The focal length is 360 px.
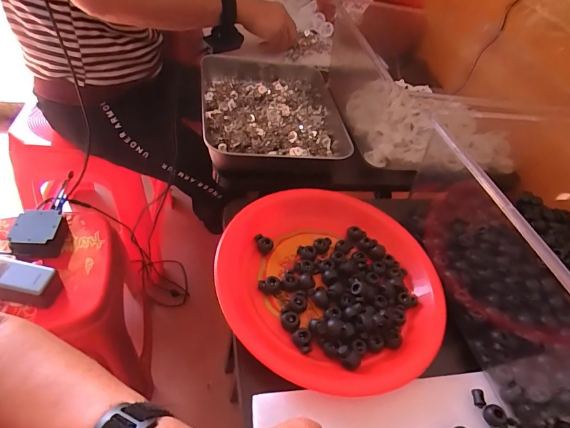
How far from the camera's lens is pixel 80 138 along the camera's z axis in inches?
30.59

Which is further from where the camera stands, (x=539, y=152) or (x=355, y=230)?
(x=539, y=152)

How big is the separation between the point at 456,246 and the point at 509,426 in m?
0.17

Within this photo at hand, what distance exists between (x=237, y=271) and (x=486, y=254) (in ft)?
0.89

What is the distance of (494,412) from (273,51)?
677 mm

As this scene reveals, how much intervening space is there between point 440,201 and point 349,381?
271 millimetres

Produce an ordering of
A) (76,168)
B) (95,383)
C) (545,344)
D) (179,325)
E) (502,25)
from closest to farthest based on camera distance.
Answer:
1. (95,383)
2. (545,344)
3. (502,25)
4. (76,168)
5. (179,325)

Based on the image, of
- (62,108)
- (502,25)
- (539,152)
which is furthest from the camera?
(62,108)

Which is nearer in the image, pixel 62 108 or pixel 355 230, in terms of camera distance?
pixel 355 230

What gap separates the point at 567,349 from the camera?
0.33m

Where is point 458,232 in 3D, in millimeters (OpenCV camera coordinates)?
(195, 21, 409)

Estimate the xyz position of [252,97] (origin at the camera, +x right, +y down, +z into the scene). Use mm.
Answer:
(-50, -181, 565)

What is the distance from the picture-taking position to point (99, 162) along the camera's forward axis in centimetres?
83.0

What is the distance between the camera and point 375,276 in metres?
0.39

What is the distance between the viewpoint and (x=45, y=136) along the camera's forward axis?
825mm

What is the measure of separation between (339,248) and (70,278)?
1.715 ft

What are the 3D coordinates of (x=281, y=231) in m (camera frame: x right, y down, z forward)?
(-0.004, 0.020, 0.423)

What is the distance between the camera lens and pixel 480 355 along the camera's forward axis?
1.130 ft

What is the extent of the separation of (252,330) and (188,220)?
43.81 inches

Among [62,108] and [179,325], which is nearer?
[62,108]

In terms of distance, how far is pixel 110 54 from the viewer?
703 millimetres

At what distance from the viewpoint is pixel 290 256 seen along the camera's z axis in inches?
15.69

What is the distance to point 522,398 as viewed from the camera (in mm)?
320
